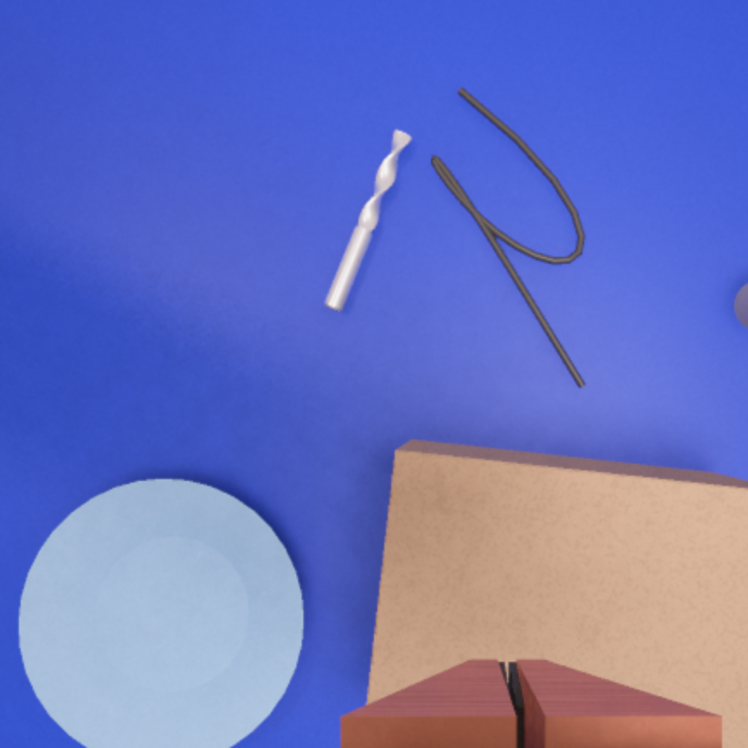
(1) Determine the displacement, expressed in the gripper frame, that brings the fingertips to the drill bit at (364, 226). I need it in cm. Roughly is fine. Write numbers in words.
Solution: six centimetres to the left, then sixteen centimetres up, then seventeen centimetres forward
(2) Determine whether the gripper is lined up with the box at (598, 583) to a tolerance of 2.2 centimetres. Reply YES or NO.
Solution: NO
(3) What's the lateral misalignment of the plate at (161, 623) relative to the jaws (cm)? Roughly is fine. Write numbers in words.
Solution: seventeen centimetres to the left
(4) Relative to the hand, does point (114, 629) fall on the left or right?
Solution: left
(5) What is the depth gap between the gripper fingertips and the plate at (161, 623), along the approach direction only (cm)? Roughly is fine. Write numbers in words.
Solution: seventeen centimetres
